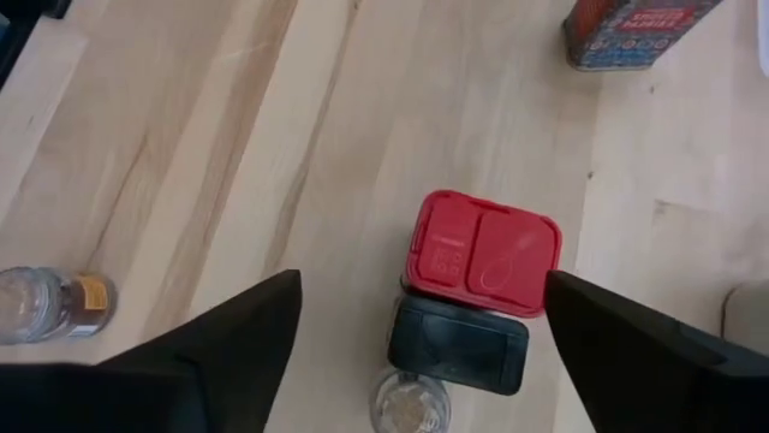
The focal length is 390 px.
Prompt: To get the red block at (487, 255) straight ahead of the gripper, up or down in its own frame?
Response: down

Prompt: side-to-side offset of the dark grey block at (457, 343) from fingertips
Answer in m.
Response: right 0.019 m

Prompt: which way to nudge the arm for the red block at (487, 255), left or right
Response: right

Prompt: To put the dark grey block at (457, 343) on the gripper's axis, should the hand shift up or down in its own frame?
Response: down

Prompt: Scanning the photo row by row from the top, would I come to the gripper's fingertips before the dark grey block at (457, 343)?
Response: yes

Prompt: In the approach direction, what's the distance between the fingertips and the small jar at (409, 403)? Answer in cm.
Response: about 4.1 cm

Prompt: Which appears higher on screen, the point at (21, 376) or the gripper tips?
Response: the gripper tips

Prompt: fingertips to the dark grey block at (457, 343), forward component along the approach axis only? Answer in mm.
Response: about 39 mm

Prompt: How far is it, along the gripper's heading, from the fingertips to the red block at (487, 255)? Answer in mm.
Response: about 60 mm

